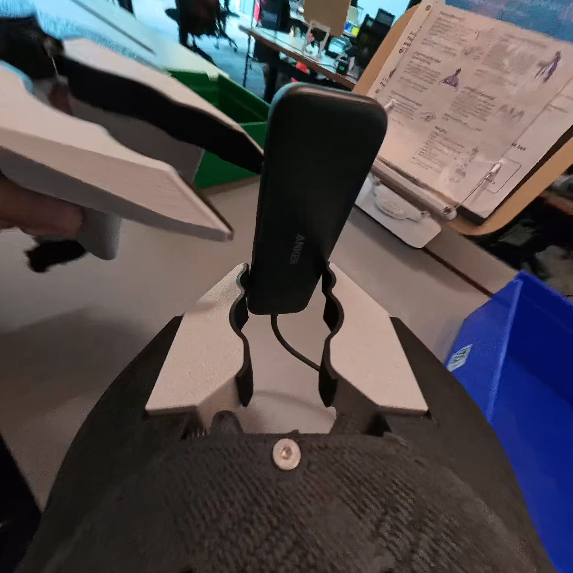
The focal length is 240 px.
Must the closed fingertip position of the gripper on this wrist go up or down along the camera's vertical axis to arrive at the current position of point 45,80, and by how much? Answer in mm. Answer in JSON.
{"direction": "up", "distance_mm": 75}

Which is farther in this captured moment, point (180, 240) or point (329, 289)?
point (180, 240)

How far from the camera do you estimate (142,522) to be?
4.1cm

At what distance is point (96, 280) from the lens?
257mm

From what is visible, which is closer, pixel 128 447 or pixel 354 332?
pixel 128 447

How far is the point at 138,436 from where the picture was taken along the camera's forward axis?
56 millimetres

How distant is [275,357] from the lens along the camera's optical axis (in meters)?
0.261

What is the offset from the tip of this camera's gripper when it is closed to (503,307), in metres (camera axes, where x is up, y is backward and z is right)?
(-0.039, -0.132, 0.257)

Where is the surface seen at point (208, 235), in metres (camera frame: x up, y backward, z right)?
(0.017, -0.082, -0.026)

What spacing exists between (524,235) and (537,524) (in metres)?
2.603

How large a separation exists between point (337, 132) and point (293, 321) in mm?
239

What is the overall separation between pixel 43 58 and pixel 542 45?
1.801 ft

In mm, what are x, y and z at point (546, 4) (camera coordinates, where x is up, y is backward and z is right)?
(374, -319, 344)

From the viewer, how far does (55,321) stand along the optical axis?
22.2cm

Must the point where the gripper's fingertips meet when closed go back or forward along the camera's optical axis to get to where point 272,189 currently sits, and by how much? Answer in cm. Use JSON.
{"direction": "back", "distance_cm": 6.4}

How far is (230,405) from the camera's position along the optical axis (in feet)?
0.236

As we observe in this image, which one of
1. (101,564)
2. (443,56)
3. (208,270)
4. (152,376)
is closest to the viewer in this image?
(101,564)

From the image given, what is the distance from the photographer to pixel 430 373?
0.231ft

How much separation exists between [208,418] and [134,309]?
0.230 m

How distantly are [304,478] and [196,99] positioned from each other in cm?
14.5

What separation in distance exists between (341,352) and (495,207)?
437mm

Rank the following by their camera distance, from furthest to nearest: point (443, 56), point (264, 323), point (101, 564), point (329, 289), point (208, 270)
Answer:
point (443, 56) → point (208, 270) → point (264, 323) → point (329, 289) → point (101, 564)

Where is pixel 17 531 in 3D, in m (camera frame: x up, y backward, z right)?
(-0.161, -0.159, -0.177)

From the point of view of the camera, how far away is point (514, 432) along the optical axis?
28.6 centimetres

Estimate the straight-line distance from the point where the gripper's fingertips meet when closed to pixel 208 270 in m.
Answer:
0.184

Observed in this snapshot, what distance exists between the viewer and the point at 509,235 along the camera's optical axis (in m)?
2.134

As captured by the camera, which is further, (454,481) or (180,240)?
(180,240)
